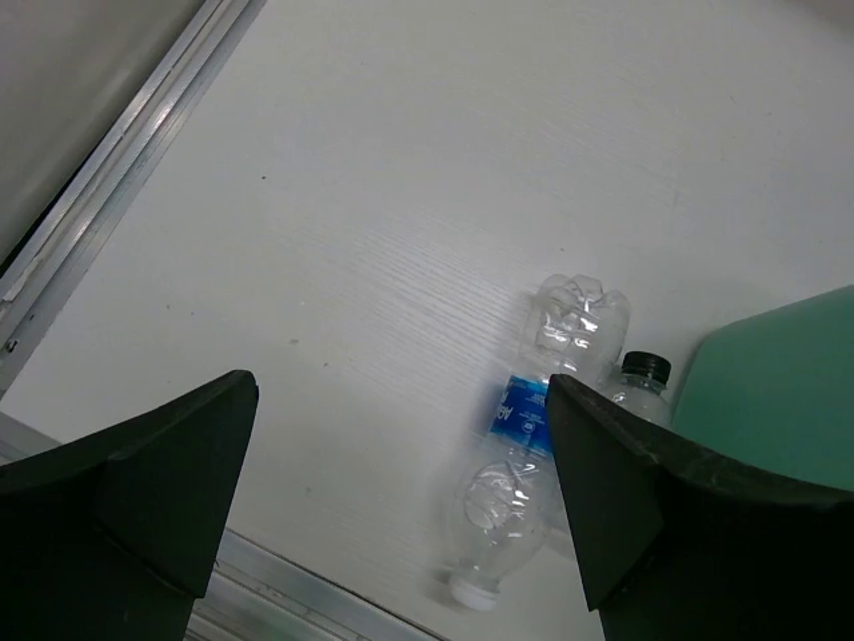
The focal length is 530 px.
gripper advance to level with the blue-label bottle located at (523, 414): 0.087 meters.
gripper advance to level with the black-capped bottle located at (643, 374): 0.124 meters.
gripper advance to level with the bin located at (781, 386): 0.075 meters.
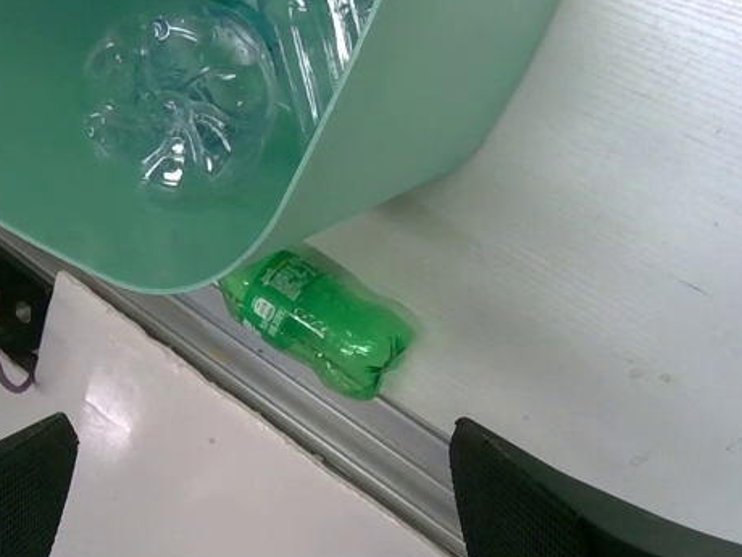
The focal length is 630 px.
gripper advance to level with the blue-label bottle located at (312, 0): 0.209 meters.
